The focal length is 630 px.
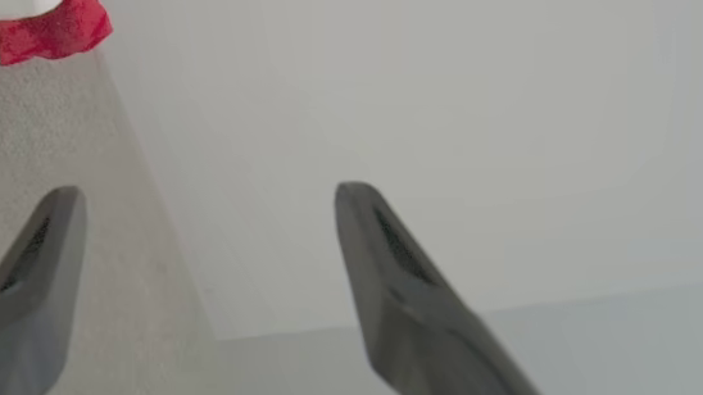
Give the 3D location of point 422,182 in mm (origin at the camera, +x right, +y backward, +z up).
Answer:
(75, -745, 18)

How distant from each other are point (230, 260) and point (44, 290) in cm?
73.5

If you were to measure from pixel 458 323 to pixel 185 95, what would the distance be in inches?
22.72

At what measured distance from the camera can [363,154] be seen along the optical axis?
0.707 meters

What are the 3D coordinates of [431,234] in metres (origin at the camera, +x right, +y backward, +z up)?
(0.089, -0.803, -0.041)

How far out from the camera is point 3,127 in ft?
0.791

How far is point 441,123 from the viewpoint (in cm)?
69.0

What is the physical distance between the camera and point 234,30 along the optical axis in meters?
0.577

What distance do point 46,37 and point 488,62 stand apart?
487 millimetres

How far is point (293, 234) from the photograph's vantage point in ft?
2.564

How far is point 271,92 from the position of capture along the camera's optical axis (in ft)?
2.077

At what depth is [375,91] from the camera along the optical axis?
2.131 feet

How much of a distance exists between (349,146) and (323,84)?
88 mm

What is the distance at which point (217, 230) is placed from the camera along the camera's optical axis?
2.496 feet

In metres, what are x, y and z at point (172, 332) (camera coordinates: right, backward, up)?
(-0.124, -0.440, -0.094)

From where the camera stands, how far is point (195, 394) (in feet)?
1.552
